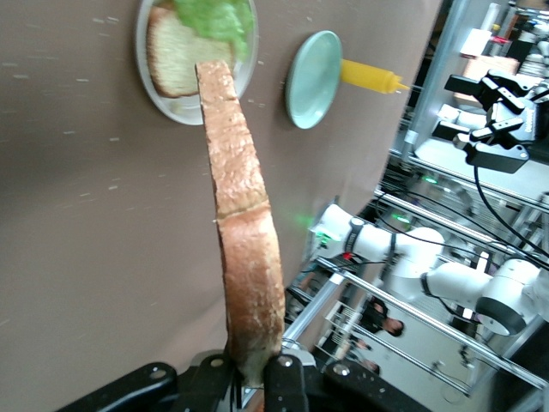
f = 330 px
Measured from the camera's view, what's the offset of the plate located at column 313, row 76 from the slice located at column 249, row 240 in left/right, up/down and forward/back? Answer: right by 85 mm; up by 294 mm; forward by 612 mm
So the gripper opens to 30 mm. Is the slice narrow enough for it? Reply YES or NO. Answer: YES
